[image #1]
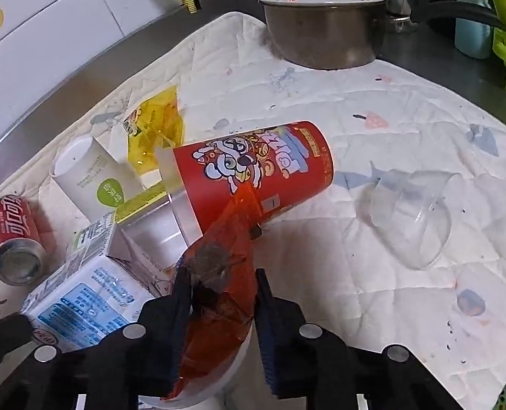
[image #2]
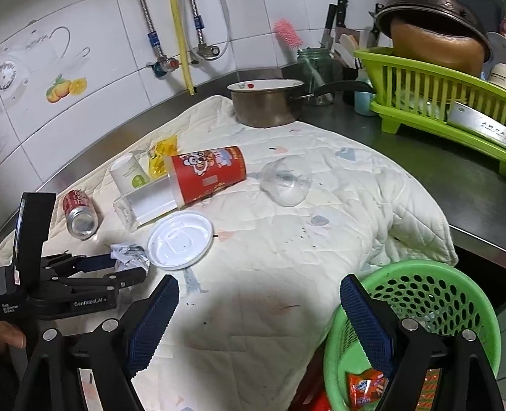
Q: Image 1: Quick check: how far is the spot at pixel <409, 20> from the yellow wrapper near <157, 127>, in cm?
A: Approx. 34.2 cm
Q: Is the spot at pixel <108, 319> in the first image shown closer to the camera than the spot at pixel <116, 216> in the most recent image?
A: Yep
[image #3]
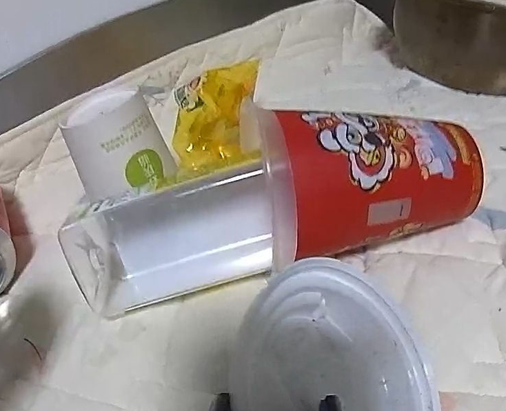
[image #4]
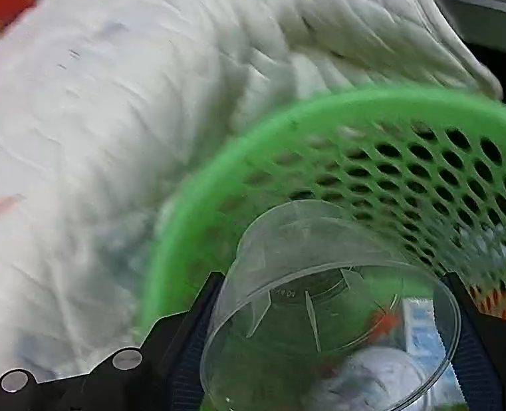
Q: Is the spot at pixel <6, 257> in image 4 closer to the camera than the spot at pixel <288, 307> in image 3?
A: Nope
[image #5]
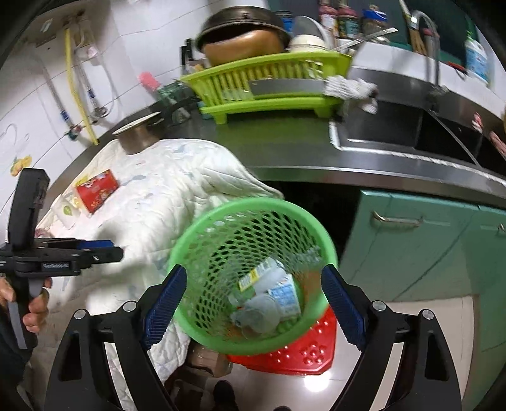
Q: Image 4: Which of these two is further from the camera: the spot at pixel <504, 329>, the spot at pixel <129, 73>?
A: The spot at pixel <129, 73>
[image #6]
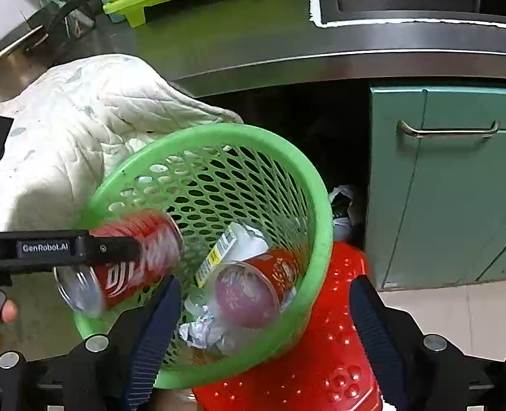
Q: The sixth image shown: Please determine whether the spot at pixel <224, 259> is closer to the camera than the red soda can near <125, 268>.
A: Nope
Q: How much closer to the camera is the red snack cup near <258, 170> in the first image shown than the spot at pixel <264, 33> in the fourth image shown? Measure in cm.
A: 4.8 cm
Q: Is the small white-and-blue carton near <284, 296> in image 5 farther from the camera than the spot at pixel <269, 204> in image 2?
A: Yep
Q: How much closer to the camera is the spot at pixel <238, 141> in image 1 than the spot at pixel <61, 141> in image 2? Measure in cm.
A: 18.1 cm
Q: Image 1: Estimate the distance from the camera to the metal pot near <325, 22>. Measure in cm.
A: Approx. 29.8 cm
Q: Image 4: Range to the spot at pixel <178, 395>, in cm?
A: Approx. 7.8 cm
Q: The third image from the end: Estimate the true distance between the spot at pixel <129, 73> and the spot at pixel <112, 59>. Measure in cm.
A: Approx. 1.9 cm
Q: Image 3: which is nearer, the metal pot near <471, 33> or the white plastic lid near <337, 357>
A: The white plastic lid
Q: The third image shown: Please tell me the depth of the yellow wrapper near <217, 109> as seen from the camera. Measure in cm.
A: Approx. 30.3 cm
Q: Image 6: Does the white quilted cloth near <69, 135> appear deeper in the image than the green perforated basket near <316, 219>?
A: Yep
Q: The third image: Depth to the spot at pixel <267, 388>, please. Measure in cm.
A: Approx. 12.2 cm
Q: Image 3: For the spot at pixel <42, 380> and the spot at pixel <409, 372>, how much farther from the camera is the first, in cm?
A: Approx. 7.7 cm
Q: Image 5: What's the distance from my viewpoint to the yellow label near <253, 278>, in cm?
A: Approx. 45.0 cm
